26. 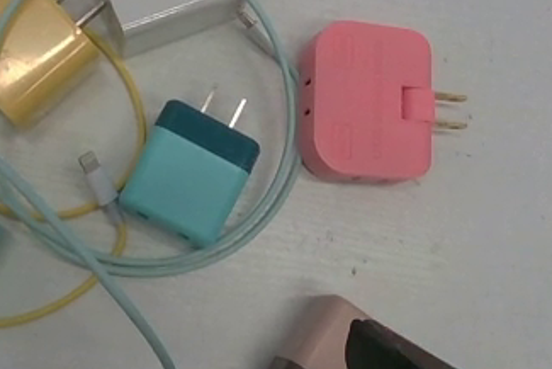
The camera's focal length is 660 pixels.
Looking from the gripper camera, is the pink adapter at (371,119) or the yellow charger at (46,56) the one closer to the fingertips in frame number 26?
the yellow charger
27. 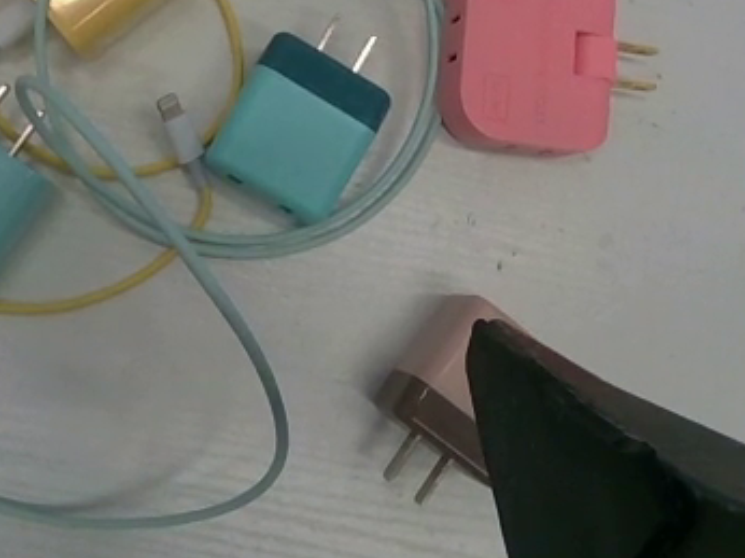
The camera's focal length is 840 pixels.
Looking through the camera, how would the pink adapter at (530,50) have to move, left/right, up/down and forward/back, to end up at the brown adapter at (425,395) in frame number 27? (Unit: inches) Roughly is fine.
1 in left, 4 in down, 1 in back
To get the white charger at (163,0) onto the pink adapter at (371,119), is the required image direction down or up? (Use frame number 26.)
down
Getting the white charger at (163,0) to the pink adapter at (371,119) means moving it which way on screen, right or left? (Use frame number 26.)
right
